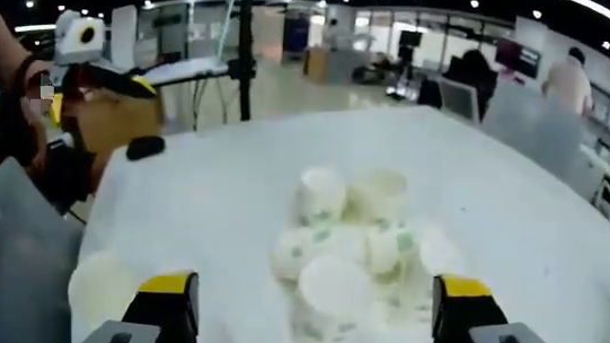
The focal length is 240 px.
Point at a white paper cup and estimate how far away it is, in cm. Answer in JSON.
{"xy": [321, 187], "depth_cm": 24.5}
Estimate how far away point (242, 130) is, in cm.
56.6
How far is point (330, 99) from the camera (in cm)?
387.3
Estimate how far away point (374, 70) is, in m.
5.081
